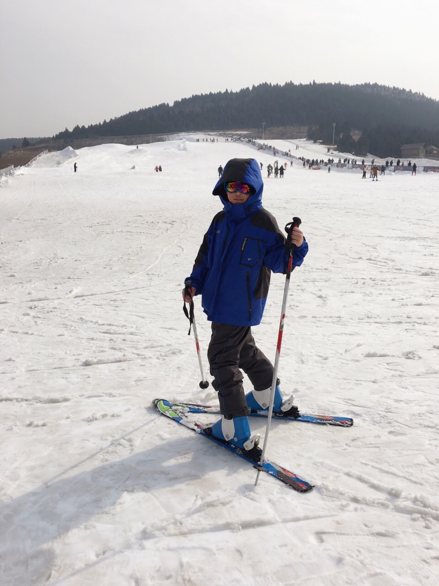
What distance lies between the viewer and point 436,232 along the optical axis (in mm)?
10312

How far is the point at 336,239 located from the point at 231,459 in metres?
8.06

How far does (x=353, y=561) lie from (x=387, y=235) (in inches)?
363

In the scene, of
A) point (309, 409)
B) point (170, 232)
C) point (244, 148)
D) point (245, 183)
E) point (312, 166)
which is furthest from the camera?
point (244, 148)

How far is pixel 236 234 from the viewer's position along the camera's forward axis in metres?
2.71

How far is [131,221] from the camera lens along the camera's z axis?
43.4 ft

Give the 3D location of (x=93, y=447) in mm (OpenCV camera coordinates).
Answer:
(-811, 997, 2842)

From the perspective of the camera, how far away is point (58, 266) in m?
8.46

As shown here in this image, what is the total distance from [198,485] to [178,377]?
1.44 metres

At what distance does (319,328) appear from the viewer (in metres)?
4.92

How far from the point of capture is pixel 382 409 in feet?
10.4

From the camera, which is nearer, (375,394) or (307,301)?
(375,394)

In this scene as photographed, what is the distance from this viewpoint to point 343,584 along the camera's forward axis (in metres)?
1.83

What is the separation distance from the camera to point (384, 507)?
2.25m

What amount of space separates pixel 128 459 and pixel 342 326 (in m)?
3.03

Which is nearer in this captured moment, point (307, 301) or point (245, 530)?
point (245, 530)

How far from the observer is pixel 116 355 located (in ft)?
14.1

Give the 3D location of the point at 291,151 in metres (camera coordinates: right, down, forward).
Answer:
(10.91, -21.50, 67.06)

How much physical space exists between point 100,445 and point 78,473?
0.29 metres

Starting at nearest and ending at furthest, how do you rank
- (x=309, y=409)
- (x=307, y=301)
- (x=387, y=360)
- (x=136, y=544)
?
1. (x=136, y=544)
2. (x=309, y=409)
3. (x=387, y=360)
4. (x=307, y=301)

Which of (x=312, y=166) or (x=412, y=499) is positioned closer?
(x=412, y=499)

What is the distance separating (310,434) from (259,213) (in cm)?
150

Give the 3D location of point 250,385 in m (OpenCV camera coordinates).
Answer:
(0.26, 0.76, 3.65)
